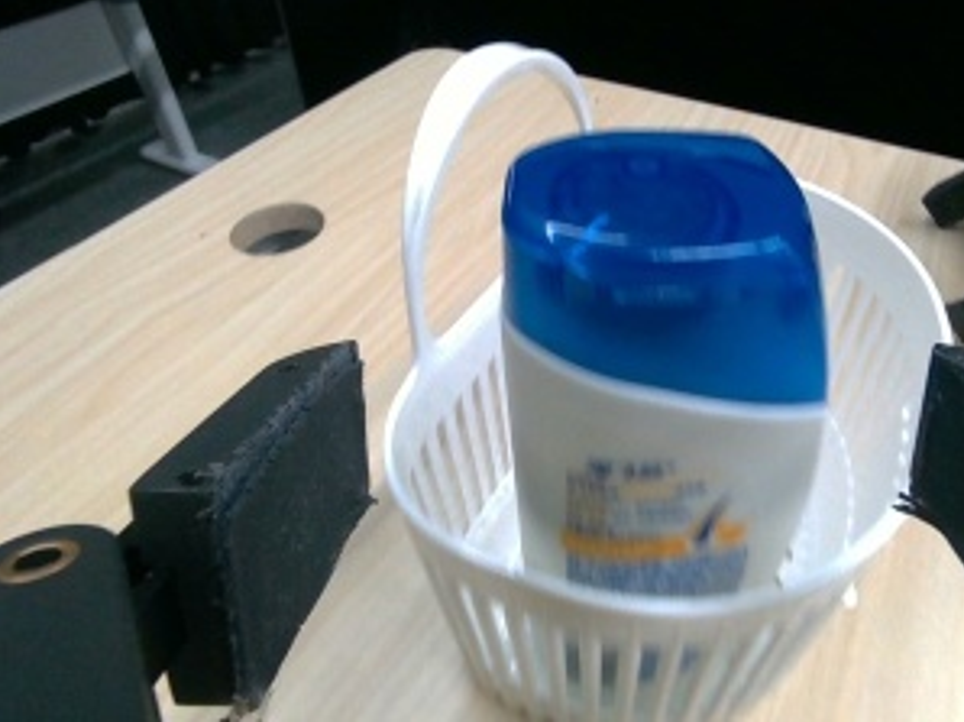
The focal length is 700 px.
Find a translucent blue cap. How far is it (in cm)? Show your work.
Position in the image: (661, 286)
Endpoints: (506, 268), (816, 268)
Apparent size = 816 - 506 = 310 px
Real size ≈ 4.2 cm
Depth = focal length · real size / apparent size = 700 · 4.2 / 310 = 9.5 cm
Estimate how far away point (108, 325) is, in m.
0.321
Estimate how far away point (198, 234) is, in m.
0.373
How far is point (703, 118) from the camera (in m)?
0.477
